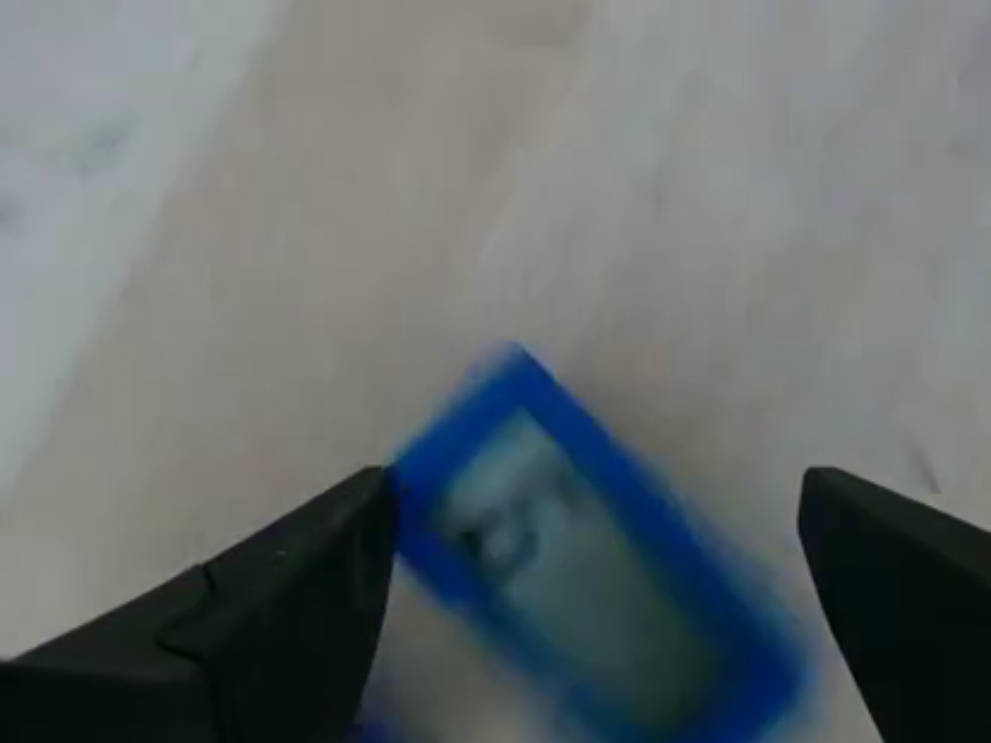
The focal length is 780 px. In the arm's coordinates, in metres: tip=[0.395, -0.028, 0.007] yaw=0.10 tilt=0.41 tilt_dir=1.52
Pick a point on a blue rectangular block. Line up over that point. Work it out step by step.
Blue rectangular block: at (586, 554)
Where the gripper would land: (582, 484)
Offset right in the image: about 0.001 m
Offset up in the image: about -0.011 m
Image right, in the arm's axes = (cos(yaw), sin(yaw)) = (cos(0.10), sin(0.10)) = (0.995, 0.100)
Image up, in the arm's axes = (-sin(yaw), cos(yaw)) = (-0.100, 0.995)
Move = offset right * image right + offset up * image up = 0.001 * (0.995, 0.100) + (-0.011) * (-0.100, 0.995) = (0.002, -0.011) m
Target = tip + move = (0.395, -0.028) + (0.002, -0.011) = (0.397, -0.039) m
Distance to move = sqrt(0.002^2 + (-0.011)^2) = 0.011 m
Already lined up (within 0.02 m)? 0.011 < 0.02, so yes
